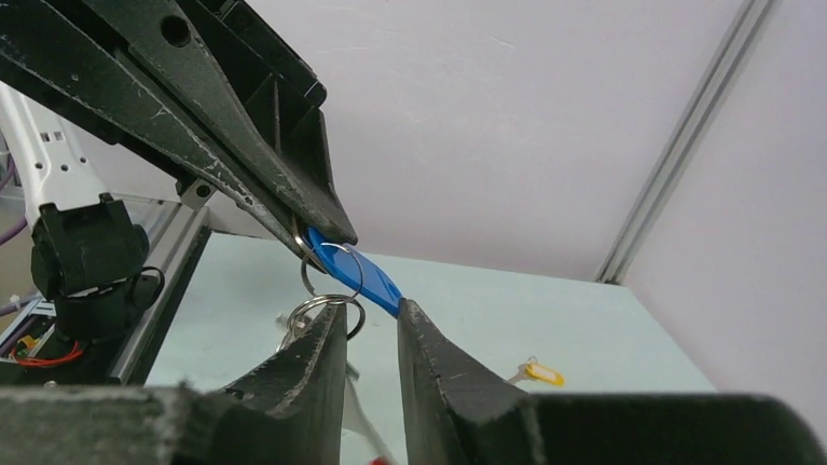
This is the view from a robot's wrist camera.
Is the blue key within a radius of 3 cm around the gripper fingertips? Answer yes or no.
yes
